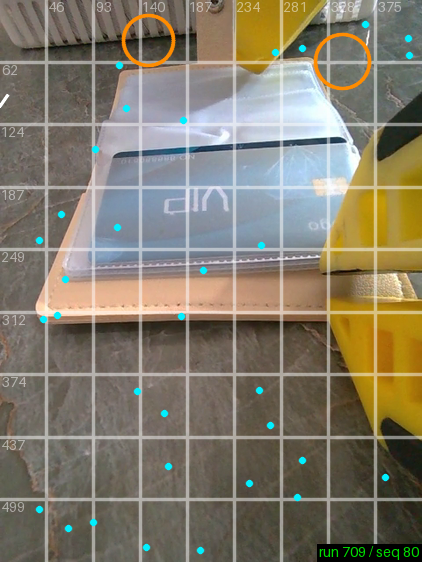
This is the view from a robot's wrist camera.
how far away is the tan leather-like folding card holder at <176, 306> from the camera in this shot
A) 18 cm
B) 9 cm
B
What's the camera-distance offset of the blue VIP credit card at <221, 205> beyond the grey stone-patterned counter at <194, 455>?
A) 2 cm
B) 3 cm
B
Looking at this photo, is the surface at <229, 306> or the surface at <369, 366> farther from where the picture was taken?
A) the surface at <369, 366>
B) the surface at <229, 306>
B
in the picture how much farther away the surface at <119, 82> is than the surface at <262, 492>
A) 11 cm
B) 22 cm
A
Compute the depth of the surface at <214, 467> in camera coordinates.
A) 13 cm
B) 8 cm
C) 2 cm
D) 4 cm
B
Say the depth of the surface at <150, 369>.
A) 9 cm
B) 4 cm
A
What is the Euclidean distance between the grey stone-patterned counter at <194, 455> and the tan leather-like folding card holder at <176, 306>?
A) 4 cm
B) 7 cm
A
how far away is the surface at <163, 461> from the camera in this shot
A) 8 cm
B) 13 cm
A
